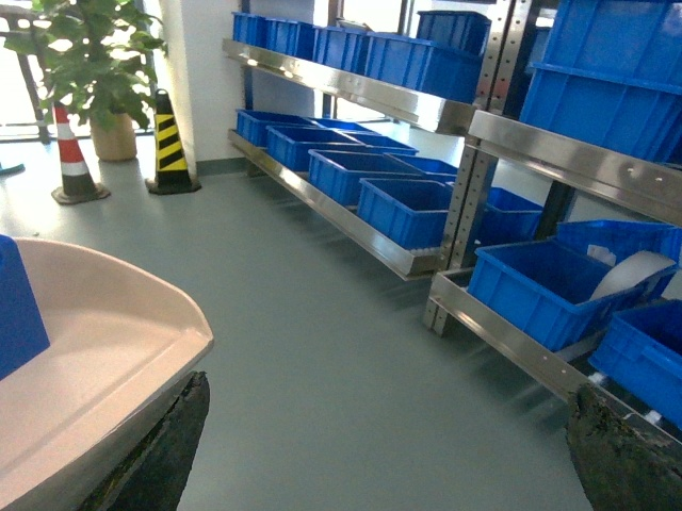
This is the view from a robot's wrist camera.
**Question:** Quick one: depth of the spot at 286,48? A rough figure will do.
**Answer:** 208 cm.

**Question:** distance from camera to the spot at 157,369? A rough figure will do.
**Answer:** 26 cm.

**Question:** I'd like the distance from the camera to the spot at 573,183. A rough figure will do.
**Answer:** 102 cm.

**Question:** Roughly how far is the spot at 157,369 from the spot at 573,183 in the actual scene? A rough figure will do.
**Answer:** 103 cm.

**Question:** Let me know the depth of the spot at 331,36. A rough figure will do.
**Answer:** 177 cm.

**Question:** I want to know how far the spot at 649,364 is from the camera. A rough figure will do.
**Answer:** 107 cm.

